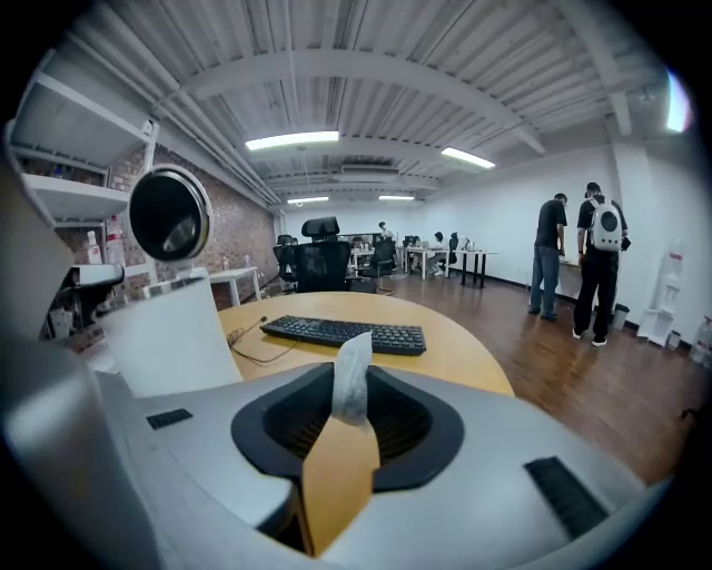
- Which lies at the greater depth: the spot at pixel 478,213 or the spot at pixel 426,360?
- the spot at pixel 478,213
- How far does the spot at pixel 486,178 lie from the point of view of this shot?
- around 2.80 m
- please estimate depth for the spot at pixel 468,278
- around 3.46 m
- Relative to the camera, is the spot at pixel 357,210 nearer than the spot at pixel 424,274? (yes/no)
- no
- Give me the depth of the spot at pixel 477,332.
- around 1.48 m
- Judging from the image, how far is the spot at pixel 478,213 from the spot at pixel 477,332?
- around 3.20 m
